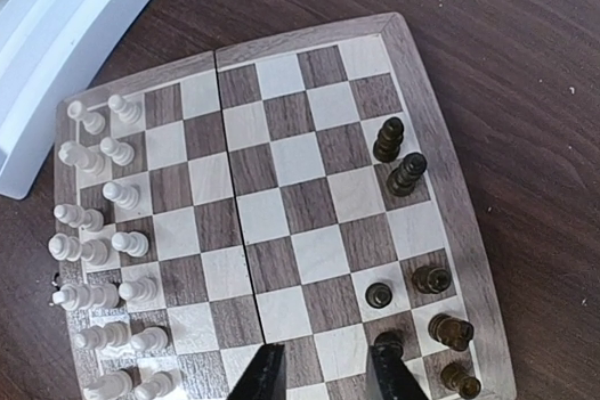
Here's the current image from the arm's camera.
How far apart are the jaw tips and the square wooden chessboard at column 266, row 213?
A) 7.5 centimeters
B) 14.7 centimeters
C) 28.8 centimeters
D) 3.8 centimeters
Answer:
B
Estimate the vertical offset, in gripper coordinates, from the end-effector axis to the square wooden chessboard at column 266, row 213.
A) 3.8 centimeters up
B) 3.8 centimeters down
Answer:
B
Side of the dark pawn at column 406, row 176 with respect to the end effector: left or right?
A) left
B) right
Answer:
B
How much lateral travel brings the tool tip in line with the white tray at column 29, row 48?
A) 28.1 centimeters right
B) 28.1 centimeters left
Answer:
B
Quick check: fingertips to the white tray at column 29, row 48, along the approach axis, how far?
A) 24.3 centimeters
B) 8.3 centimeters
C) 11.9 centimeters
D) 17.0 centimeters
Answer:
A
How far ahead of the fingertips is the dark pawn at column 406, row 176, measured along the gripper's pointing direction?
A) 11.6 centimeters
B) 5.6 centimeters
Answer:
A
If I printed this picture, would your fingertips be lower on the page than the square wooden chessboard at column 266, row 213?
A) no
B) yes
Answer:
B
